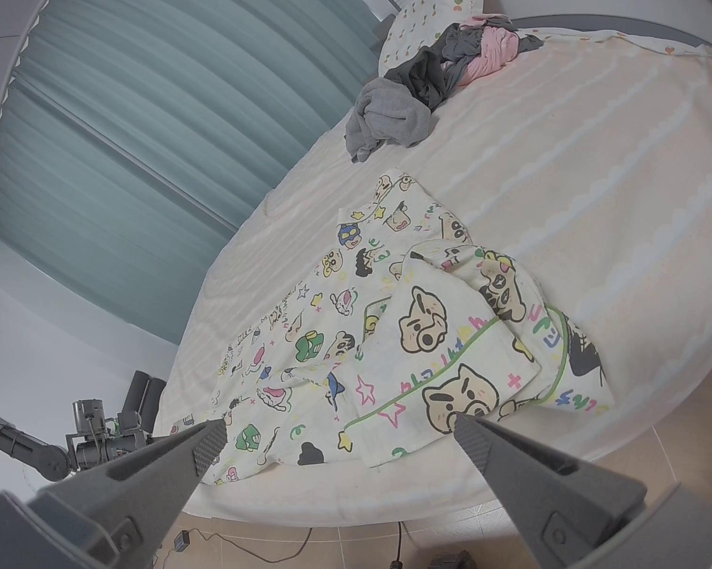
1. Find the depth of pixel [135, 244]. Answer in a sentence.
The distance from the camera to pixel [135, 244] comes out to 147.0 centimetres.
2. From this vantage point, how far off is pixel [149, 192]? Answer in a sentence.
Pixel [149, 192] lies at roughly 130.3 centimetres from the camera.
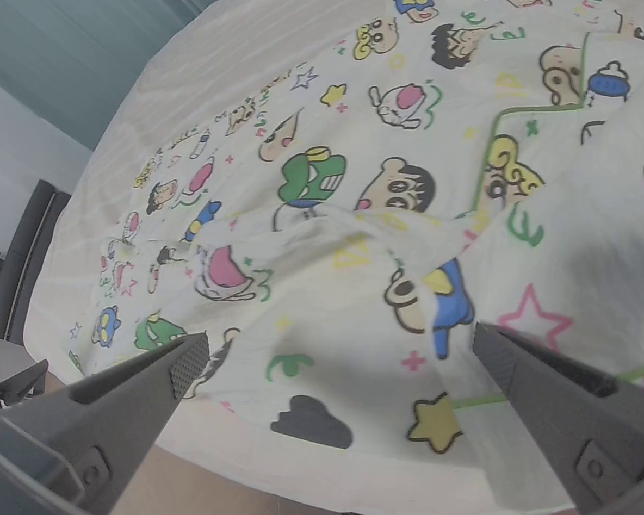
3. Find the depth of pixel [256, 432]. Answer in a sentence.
The distance from the camera to pixel [256, 432] comes out to 14.3 centimetres.
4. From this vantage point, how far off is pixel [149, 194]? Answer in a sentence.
Pixel [149, 194] lies at roughly 32.1 centimetres from the camera.
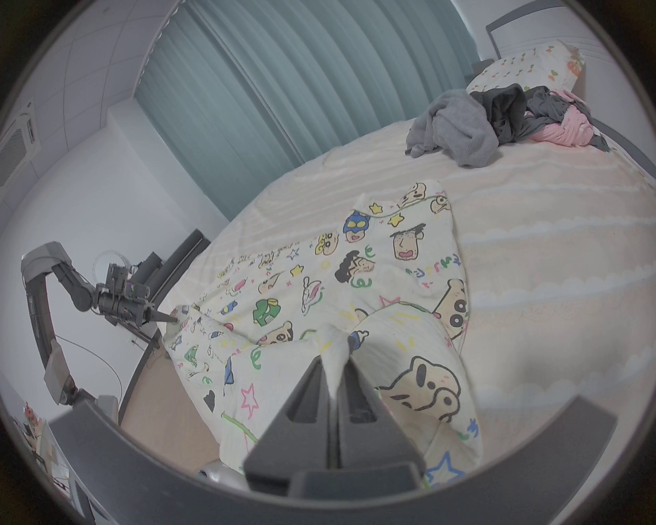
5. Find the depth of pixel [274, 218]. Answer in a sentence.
The distance from the camera to pixel [274, 218] comes out to 56.6 centimetres.
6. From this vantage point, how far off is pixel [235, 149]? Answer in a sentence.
Pixel [235, 149] lies at roughly 155.5 centimetres from the camera.
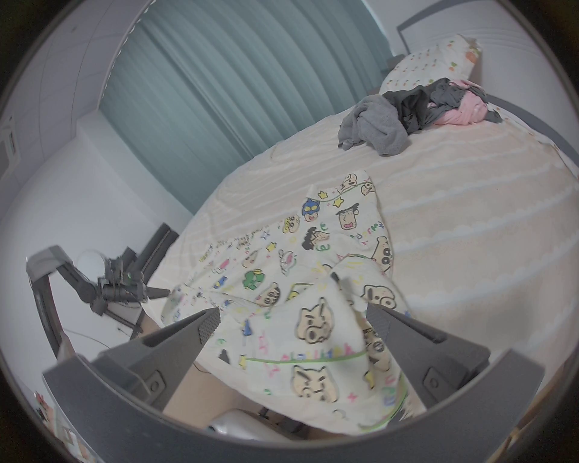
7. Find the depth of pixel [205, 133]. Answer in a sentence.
The distance from the camera to pixel [205, 133] comes out to 144.3 centimetres.
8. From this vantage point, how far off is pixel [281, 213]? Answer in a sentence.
Pixel [281, 213] lies at roughly 39.8 centimetres from the camera.
